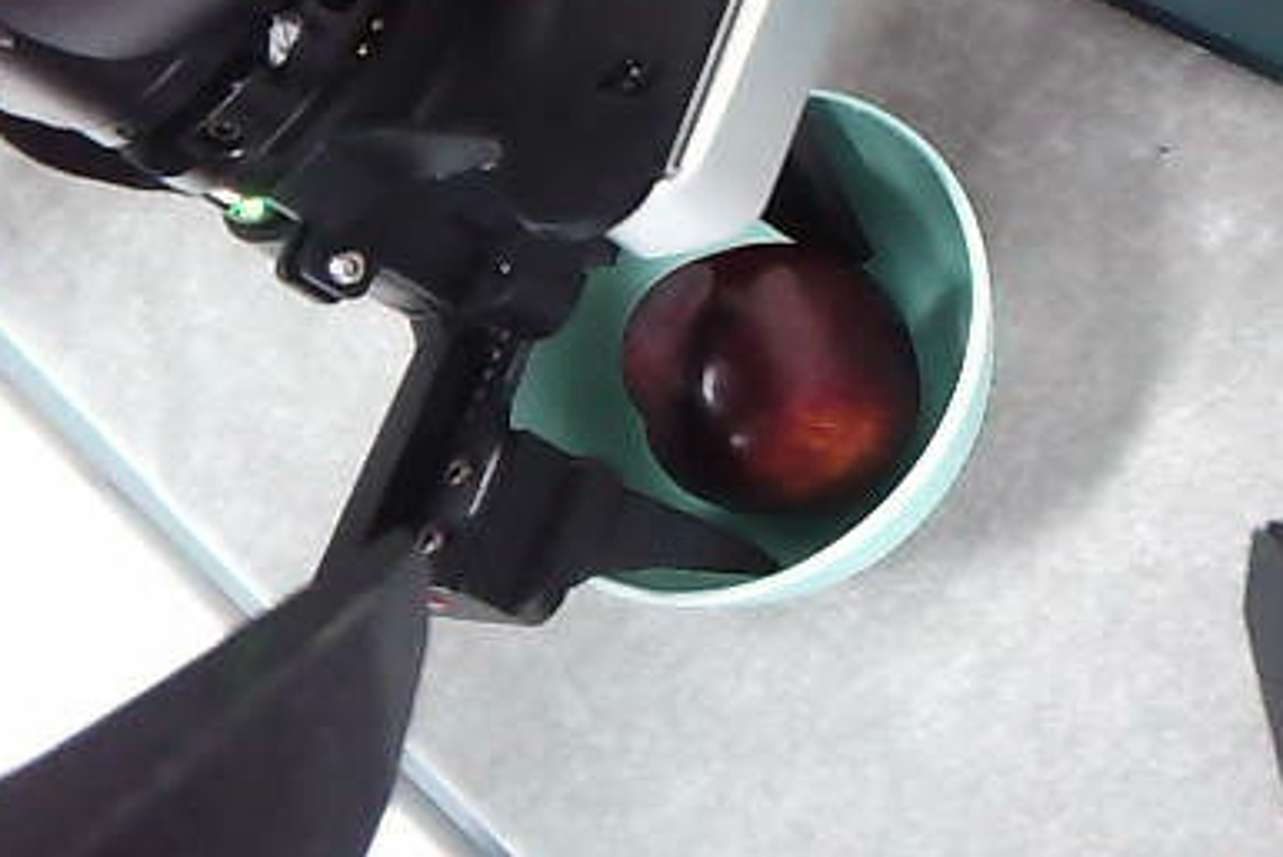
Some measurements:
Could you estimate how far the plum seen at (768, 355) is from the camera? roughly 0.313 m
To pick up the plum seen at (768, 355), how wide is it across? roughly 0.064 m
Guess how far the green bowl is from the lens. roughly 0.333 m
